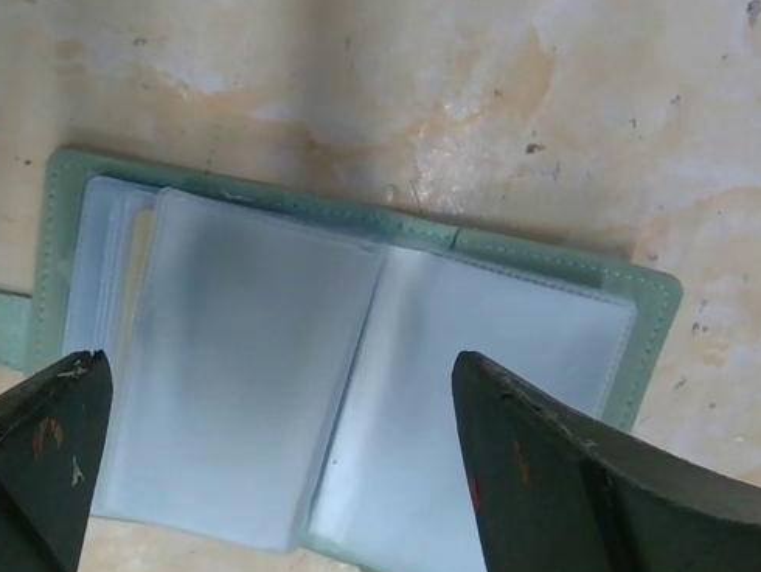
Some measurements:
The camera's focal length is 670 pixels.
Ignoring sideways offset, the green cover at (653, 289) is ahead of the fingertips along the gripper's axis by 3.3 centimeters.
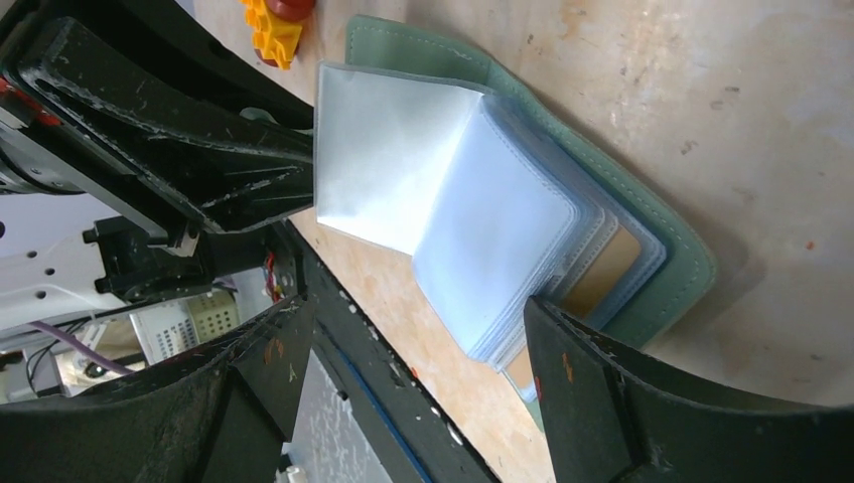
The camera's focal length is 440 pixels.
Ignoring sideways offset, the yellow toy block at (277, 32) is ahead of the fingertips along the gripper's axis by 18.2 centimeters.
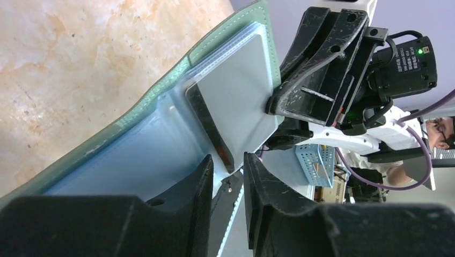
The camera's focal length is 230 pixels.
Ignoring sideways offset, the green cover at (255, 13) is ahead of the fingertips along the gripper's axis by 4.5 centimeters.
